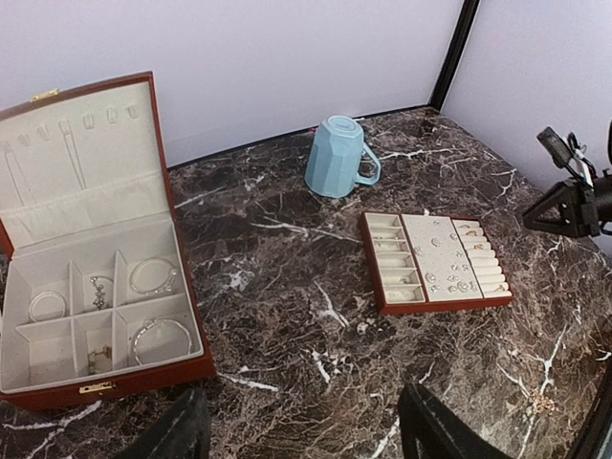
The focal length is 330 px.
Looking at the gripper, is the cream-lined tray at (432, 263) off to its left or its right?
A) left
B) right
B) right
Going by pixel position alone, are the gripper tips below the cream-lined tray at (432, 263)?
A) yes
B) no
A) yes
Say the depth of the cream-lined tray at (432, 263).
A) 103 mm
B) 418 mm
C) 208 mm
B) 418 mm
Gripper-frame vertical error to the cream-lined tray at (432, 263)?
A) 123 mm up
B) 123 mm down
B) 123 mm down
